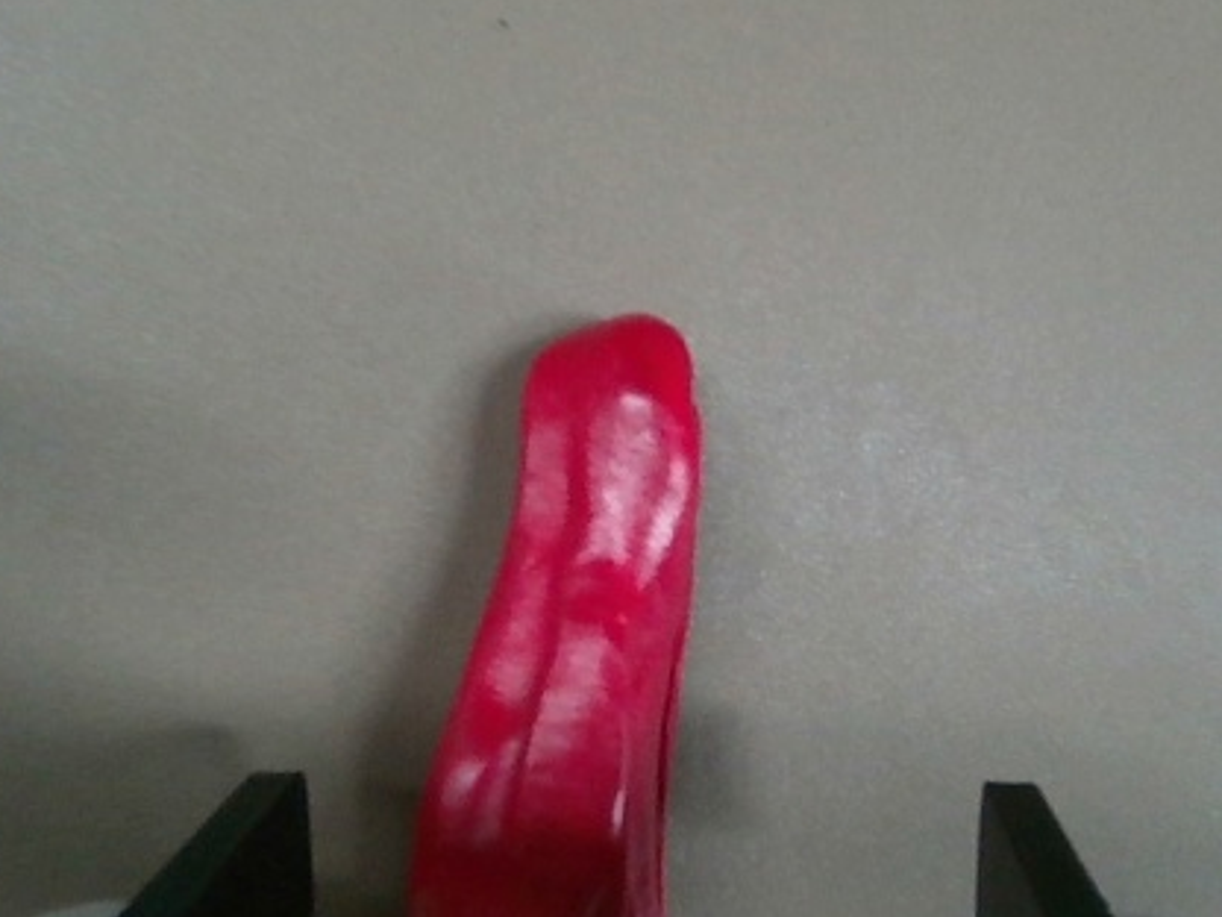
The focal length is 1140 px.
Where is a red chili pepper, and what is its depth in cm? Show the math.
Position in the image: (536, 889)
Endpoints: (452, 710), (675, 721)
Apparent size = sqrt((675 - 452)^2 + (721 - 710)^2) = 223 px
Actual size: about 3.2 cm
Distance = focal length * actual size / apparent size = 1140 * 3.2 / 223 = 16.4 cm
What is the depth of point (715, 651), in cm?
18.8
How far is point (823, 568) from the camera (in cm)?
19.4
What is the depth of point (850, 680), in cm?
19.6
